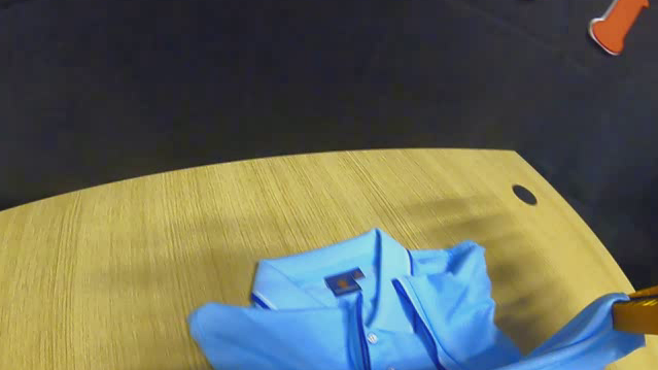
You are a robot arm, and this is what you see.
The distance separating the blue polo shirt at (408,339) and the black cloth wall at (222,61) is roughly 14.1 inches.
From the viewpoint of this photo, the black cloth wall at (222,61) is 12.0 inches away.
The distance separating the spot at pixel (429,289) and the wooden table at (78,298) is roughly 14.6 inches.
